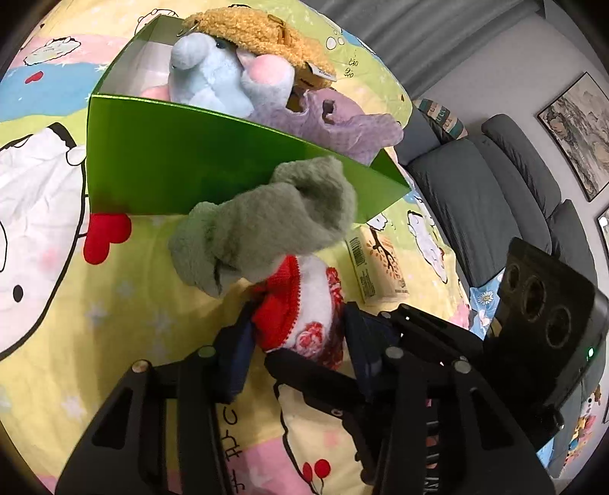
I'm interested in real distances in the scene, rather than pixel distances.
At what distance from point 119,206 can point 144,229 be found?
2.1 centimetres

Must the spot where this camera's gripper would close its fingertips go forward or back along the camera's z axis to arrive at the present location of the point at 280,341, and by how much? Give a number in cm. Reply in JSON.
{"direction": "back", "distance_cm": 3.6}

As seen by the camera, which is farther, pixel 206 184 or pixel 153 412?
pixel 206 184

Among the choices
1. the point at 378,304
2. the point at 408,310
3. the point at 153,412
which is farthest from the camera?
the point at 378,304

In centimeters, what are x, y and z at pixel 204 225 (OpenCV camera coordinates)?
(-4.6, -1.1, 10.0)

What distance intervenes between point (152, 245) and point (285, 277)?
3.01 inches

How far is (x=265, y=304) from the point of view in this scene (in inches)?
4.13

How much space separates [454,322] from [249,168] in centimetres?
37.9

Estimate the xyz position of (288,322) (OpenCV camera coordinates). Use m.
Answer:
(-0.007, 0.032, 0.098)

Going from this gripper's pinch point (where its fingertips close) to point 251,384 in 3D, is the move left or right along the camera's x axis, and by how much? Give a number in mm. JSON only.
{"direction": "left", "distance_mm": 28}

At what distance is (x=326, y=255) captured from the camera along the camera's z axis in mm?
195

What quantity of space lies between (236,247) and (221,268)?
0.064 ft

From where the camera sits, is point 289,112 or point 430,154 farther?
point 430,154

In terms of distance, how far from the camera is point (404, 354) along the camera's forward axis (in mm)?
74

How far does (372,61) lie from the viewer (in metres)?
0.451

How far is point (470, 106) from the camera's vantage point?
0.928 metres

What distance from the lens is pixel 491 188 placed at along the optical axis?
27.68 inches

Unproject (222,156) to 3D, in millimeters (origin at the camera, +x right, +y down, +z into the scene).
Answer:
(-39, -43, 98)

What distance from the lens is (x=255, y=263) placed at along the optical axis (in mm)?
87

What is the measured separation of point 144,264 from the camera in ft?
0.333

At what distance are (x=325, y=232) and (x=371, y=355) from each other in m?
0.048

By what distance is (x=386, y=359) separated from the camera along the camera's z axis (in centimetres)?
7.4

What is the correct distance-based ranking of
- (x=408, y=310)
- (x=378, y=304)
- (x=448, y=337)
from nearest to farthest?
(x=448, y=337) → (x=408, y=310) → (x=378, y=304)

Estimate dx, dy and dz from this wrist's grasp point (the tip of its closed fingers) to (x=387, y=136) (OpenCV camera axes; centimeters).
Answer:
(5.3, -10.8, 0.2)

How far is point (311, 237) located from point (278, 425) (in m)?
0.102

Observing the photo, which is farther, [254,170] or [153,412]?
[254,170]

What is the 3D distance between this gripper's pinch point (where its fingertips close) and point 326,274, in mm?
25
